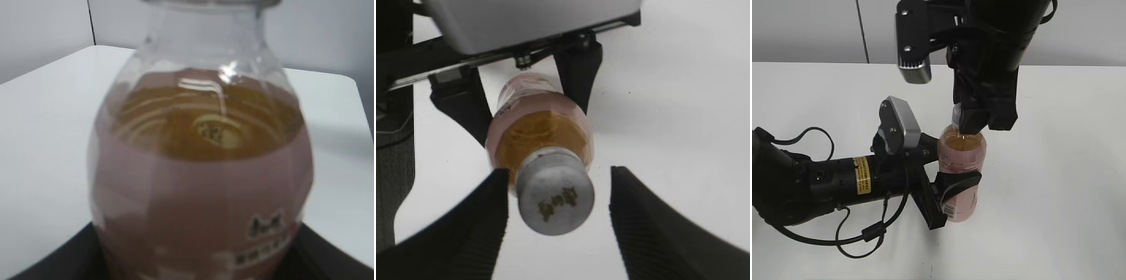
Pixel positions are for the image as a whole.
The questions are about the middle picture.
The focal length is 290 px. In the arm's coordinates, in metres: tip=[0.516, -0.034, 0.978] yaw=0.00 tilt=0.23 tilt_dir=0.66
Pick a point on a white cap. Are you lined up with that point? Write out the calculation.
White cap: pixel (554, 195)
Going straight down, the gripper lands at: (561, 189)
Gap right in the image: about -0.006 m
Gap up in the image: about 0.007 m (as if seen from straight overhead; perspective puts the point's pixel below the landing spot)
Image right, in the arm's axes = (cos(yaw), sin(yaw)) = (cos(0.00), sin(0.00)) = (1.000, 0.000)
Image up, in the arm's axes = (-sin(yaw), cos(yaw)) = (0.000, 1.000)
Move = gap right * image right + gap up * image up = -0.006 * (1.000, 0.000) + 0.007 * (0.000, 1.000) = (-0.006, 0.007) m
Target = tip + move = (0.516, -0.034) + (-0.006, 0.007) = (0.510, -0.027) m
Length of the move = sqrt((-0.006)^2 + 0.007^2) = 0.009 m
Lined up (within 0.02 m)? 0.009 < 0.02, so yes
